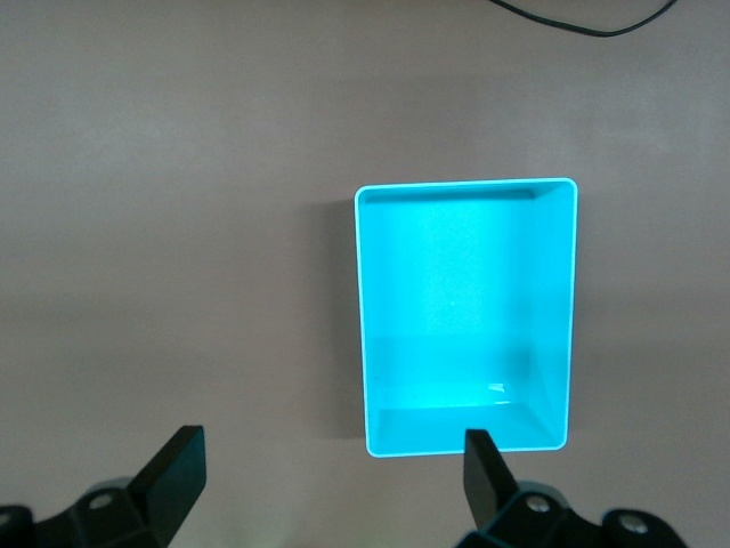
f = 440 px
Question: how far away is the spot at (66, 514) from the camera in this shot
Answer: 102 mm

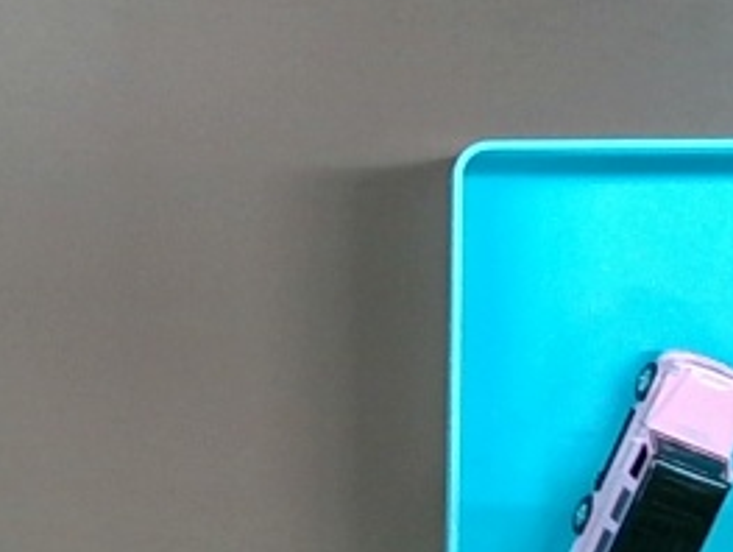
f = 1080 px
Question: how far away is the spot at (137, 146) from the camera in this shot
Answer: 568 mm

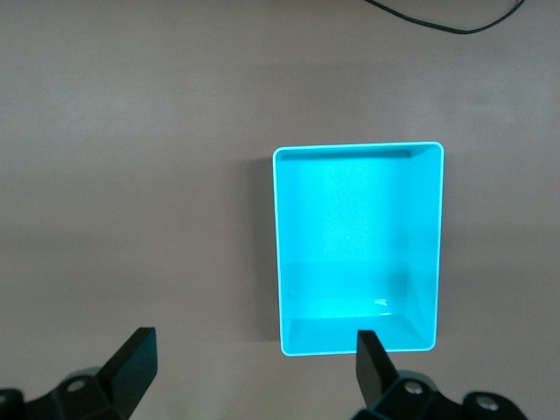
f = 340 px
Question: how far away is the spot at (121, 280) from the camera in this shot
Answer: 616 mm

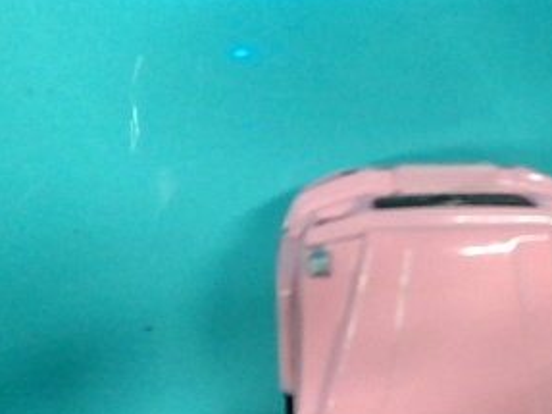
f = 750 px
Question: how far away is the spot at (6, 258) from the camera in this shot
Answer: 138 mm

